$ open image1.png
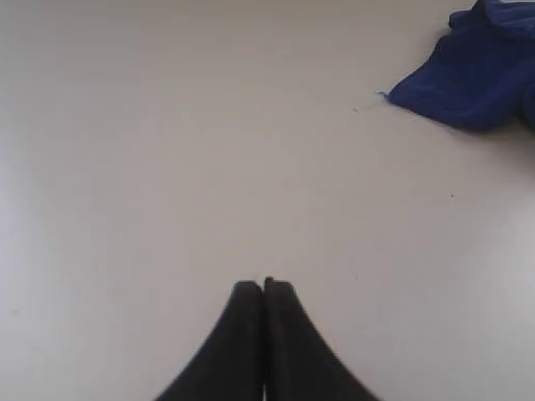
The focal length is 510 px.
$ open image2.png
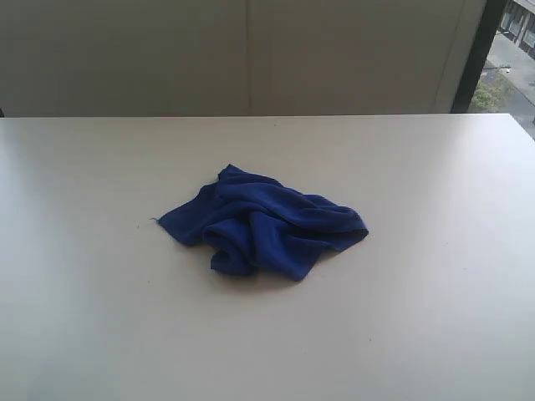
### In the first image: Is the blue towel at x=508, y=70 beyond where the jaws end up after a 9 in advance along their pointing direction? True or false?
true

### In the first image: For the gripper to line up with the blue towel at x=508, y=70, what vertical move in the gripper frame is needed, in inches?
up by 0.5

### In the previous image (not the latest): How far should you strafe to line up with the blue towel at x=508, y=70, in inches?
right by 7.6

